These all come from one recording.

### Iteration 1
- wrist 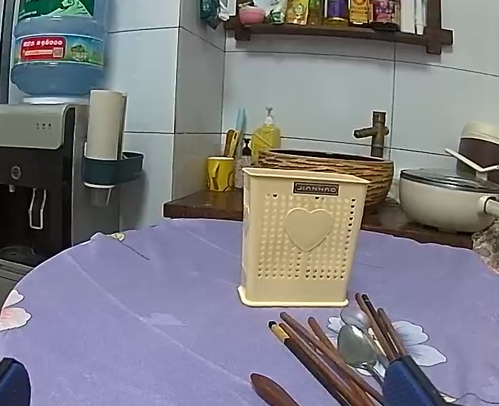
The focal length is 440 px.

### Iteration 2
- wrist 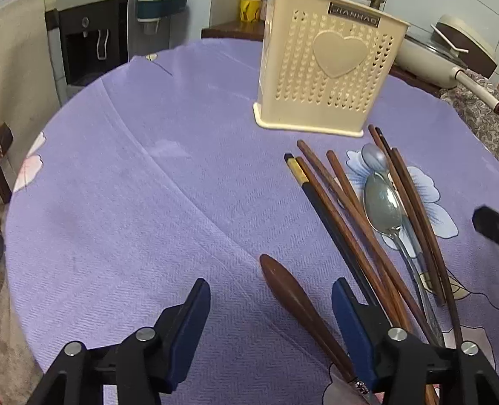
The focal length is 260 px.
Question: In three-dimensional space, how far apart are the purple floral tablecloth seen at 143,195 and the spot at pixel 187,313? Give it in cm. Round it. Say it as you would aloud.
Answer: thirteen centimetres

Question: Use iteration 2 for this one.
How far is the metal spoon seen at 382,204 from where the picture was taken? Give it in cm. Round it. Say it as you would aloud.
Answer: nineteen centimetres

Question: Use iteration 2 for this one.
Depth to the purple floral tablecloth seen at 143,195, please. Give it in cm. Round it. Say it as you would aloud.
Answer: twenty centimetres

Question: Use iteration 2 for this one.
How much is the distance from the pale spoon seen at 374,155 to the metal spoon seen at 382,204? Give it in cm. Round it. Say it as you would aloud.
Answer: eight centimetres

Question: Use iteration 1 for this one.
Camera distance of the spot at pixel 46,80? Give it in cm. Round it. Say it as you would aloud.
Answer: one hundred centimetres

